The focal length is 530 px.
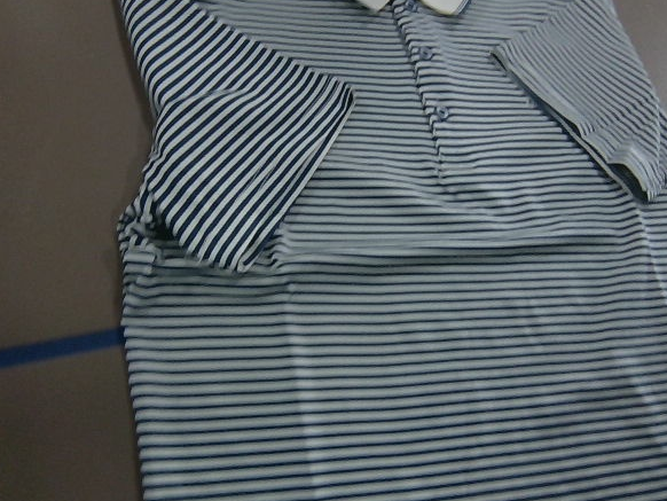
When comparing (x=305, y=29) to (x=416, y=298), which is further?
(x=305, y=29)

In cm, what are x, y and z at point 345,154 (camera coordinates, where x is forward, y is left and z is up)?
(35.0, -0.8, 6.3)

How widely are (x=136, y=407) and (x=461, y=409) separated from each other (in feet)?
0.574

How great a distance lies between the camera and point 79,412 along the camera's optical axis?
25.6 cm

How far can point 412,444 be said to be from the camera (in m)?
0.290

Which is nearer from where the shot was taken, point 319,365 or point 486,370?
point 319,365

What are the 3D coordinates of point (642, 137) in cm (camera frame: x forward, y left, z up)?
(42.3, -24.5, 9.0)

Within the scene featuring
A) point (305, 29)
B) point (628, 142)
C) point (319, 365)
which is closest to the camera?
point (319, 365)

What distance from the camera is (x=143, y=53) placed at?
1.099 ft

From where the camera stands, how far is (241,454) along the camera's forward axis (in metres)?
0.266

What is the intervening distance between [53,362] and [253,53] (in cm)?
22.9

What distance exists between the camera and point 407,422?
0.293 meters

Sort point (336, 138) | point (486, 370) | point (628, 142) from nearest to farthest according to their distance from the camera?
point (486, 370) < point (336, 138) < point (628, 142)

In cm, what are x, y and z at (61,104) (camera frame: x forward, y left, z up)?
(31.0, 15.9, 8.5)

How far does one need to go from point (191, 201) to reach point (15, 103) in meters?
0.116

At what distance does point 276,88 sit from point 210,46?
5.2cm

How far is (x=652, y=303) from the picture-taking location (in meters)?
0.366

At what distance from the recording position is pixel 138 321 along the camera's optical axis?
0.278m

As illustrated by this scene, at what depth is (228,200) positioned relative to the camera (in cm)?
31.1

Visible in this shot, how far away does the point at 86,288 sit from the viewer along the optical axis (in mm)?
277

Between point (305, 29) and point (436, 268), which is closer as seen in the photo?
point (436, 268)

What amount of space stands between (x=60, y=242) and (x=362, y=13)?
0.268 metres

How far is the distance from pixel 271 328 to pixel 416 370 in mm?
87
